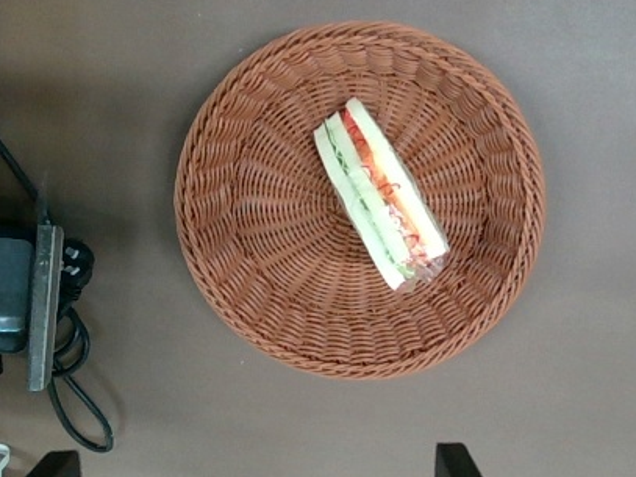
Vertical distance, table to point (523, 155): 6 centimetres
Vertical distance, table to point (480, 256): 2 centimetres
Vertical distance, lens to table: 52 centimetres
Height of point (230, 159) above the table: 2 centimetres
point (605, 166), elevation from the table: 0 centimetres
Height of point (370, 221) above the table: 10 centimetres
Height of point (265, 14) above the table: 0 centimetres
